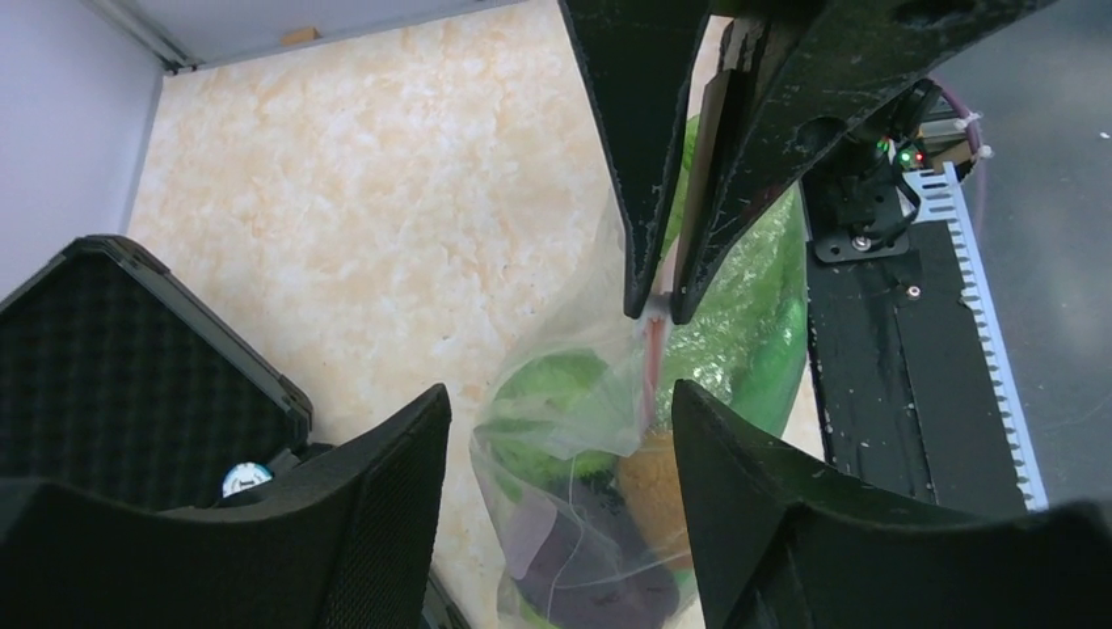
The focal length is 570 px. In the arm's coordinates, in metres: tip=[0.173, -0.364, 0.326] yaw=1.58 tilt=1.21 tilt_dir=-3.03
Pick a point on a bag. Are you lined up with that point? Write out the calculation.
Bag: at (603, 524)
Where the gripper would land, going straight down: (668, 467)
Offset right in the image ≈ -0.009 m
Offset up in the image ≈ -0.037 m
Image right, in the arm's axes = (cos(yaw), sin(yaw)) = (cos(1.58), sin(1.58)) = (-0.009, 1.000)
Image up, in the arm's axes = (-sin(yaw), cos(yaw)) = (-1.000, -0.009)
Move = offset right * image right + offset up * image up = -0.009 * (-0.009, 1.000) + (-0.037) * (-1.000, -0.009) = (0.037, -0.009) m
New position = tip + move = (0.173, -0.364) + (0.037, -0.009) = (0.210, -0.373) m
Length of the move = sqrt(0.037^2 + (-0.009)^2) = 0.038 m
Lined up (within 0.02 m)? 0.038 >= 0.02, so no
